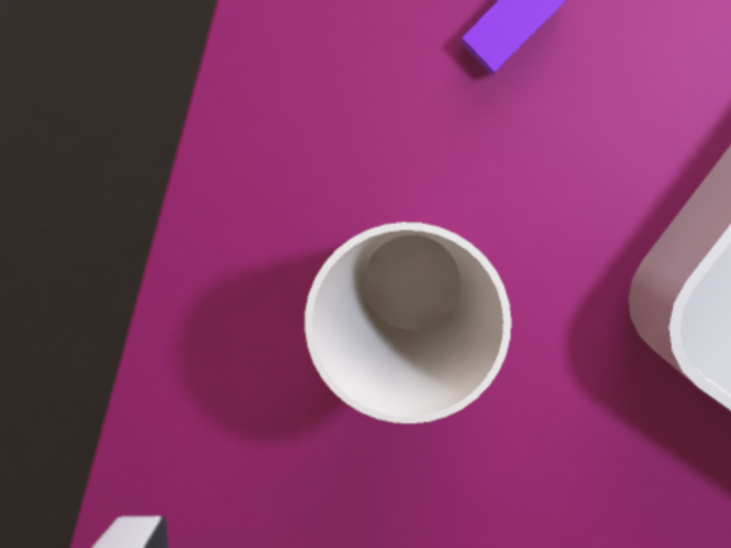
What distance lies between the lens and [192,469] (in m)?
0.428

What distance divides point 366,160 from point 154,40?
75.9 centimetres

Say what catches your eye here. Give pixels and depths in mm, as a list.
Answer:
- cup [407, 323]: 398 mm
- block [506, 29]: 356 mm

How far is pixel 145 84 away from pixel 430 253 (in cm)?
78.6

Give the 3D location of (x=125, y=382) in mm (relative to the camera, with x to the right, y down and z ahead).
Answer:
(-140, 64, 422)

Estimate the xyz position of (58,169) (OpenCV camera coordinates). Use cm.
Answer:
(-45.3, -15.4, 107.2)

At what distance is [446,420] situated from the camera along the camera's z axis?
41.0 centimetres

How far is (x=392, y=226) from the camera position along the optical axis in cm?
28.8

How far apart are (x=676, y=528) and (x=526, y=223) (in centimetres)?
20.7

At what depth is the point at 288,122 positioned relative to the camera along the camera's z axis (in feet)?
1.279

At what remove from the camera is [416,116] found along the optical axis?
1.258 ft

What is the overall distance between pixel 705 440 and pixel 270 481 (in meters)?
0.259

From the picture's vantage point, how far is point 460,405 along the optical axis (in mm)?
298

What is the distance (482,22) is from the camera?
35.7 cm

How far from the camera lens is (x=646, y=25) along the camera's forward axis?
0.365 metres
